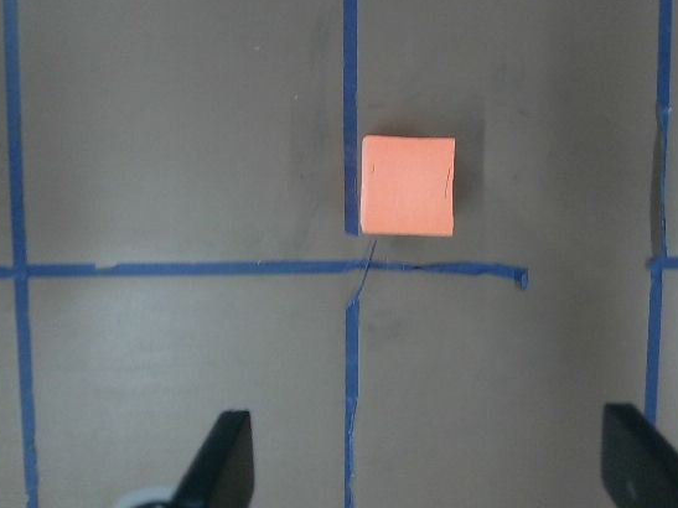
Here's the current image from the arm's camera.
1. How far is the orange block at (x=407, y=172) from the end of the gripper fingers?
Looks like 23.0cm.
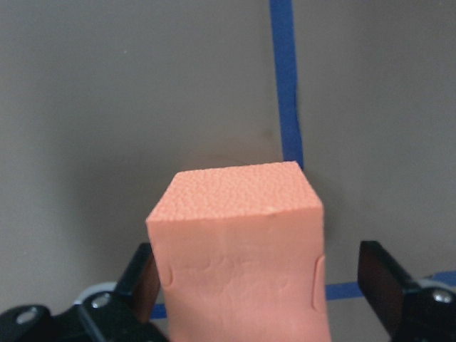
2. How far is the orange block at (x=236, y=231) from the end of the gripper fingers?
Looks like 4.9cm.
